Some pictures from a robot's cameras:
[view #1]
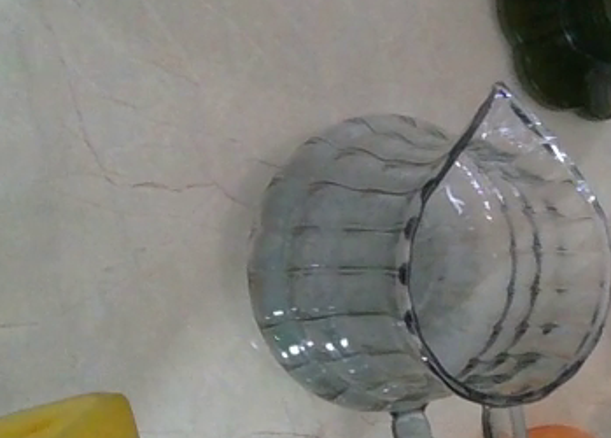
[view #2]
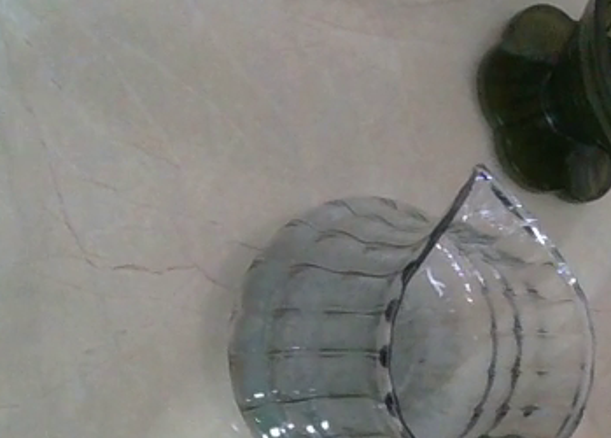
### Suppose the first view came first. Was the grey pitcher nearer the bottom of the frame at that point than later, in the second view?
no

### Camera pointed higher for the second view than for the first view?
yes

